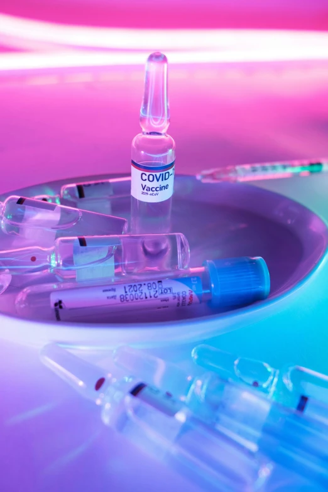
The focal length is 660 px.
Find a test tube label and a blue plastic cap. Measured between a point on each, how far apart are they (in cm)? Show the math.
Test tube label: pixel (128, 296), depth ≈ 21.6 cm
Blue plastic cap: pixel (238, 281), depth ≈ 22.1 cm
Offset across the image ≈ 3.7 cm
Depth offset = 22.1 - 21.6 = 0.5 cm
Distance = sqrt(offset across the image^2 + depth offset^2) = sqrt(3.7^2 + 0.5^2) = 3.7 cm
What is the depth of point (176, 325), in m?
0.202
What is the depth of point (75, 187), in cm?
27.6
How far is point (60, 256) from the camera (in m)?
0.234
